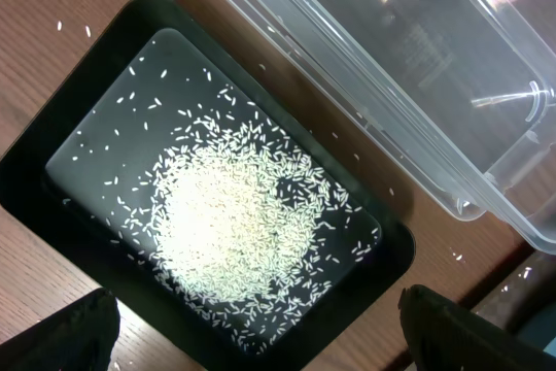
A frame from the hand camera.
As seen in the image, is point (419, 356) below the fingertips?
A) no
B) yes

B

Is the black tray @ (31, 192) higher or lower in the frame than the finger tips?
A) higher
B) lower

A

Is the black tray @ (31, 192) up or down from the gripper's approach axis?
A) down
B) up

A

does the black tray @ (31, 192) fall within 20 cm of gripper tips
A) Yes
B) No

B

